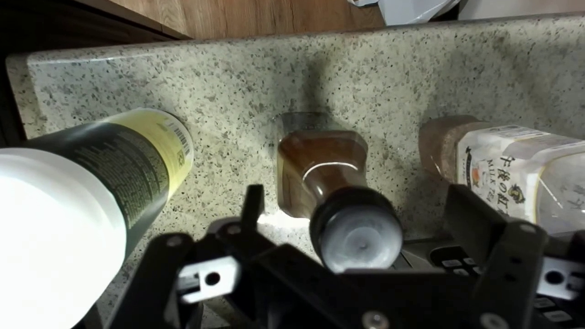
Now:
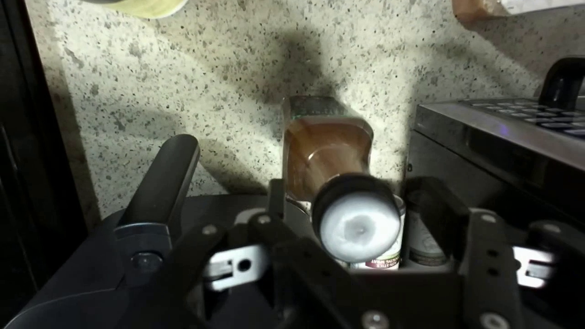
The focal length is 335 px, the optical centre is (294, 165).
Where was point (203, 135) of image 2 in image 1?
hidden
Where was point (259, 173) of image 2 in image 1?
hidden
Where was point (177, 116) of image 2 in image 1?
hidden
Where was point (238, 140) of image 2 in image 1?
hidden
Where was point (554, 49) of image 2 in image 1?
hidden
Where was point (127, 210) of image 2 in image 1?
out of view
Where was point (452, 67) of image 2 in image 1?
[424, 206]
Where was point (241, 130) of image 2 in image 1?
hidden
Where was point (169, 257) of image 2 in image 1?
on the gripper
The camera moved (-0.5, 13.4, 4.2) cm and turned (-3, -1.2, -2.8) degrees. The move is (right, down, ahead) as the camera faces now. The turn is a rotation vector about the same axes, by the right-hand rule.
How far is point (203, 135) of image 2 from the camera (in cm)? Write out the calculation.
In image 1: hidden, so can't triangulate
Depth ≈ 34.8 cm
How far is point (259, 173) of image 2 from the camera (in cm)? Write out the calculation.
In image 1: hidden, so can't triangulate
Depth ≈ 36.6 cm
